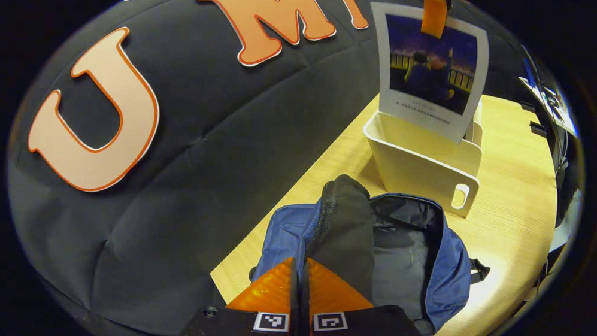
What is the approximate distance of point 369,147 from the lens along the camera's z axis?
22.13 inches

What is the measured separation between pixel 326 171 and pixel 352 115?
0.284 meters

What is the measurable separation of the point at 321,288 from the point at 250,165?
0.395 meters

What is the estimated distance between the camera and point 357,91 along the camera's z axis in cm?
64.5

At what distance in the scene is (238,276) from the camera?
44.4cm

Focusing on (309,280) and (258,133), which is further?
(258,133)

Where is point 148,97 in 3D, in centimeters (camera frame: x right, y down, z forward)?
(-25.4, -14.6, 23.1)

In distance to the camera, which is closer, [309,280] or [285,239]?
[309,280]

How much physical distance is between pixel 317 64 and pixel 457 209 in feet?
1.746

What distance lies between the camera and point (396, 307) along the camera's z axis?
0.180 feet

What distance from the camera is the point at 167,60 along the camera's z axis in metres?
0.224

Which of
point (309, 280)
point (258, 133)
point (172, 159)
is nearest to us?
point (309, 280)

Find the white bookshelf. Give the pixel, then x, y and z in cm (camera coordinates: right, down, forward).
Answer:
(420, 164), at (20.7, -1.1, 27.9)

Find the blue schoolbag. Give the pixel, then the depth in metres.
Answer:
[438, 263], 0.209 metres

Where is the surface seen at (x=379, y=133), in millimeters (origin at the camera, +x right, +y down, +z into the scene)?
(179, -88, 389)

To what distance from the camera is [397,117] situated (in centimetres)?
35.4

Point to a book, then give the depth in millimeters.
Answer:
(430, 65), 220 millimeters

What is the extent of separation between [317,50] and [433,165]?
1.456 ft

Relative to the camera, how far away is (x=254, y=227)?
1.773 ft

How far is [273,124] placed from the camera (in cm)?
45.1

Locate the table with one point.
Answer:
[509,221]
